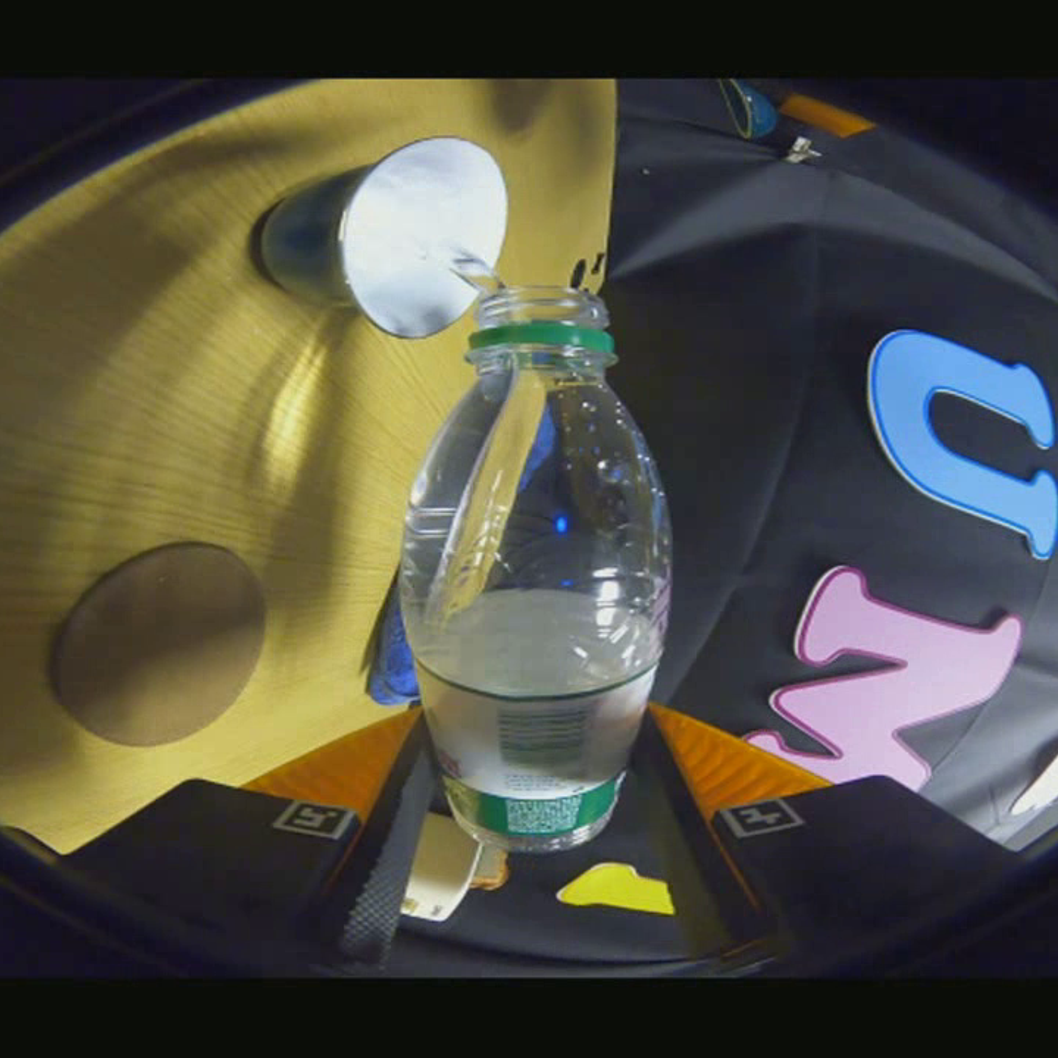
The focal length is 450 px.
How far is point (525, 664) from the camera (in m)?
0.09
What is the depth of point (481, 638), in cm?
9.5
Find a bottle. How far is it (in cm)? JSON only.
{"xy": [535, 538], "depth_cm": 9.0}
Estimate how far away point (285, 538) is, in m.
0.16
